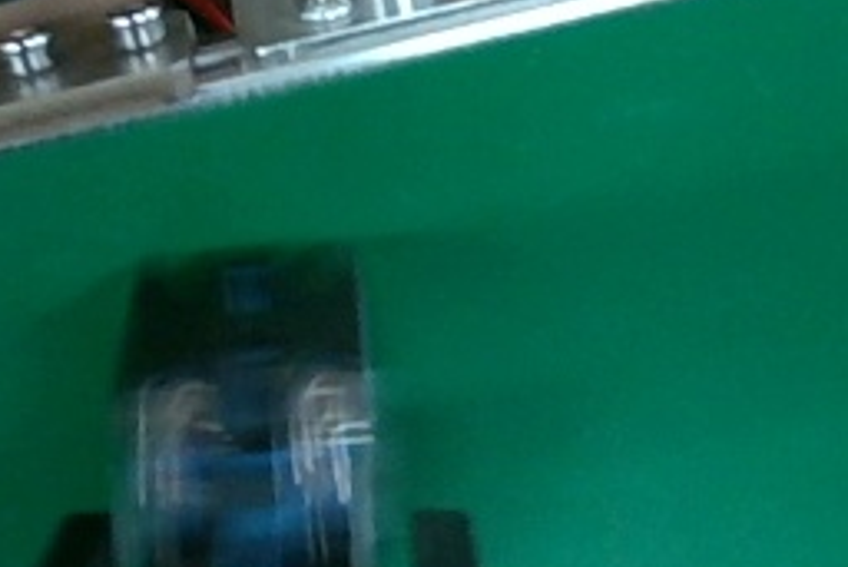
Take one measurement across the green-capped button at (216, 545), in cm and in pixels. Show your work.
Real size ~ 2.8 cm
Edge pixels: (121, 547), (376, 544)
Size in pixels = sqrt((376 - 121)**2 + (547 - 544)**2) = 255 px
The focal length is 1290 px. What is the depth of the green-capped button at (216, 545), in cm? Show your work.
Depth = focal length * real size / size in pixels = 1290 * 2.8 / 255 = 14.2 cm
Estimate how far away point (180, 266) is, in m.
0.173
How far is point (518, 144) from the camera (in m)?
0.173
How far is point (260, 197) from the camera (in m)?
0.171
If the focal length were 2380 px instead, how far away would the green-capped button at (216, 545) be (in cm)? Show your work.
Depth = focal length * real size / size in pixels = 2380 * 2.8 / 255 = 26.1 cm
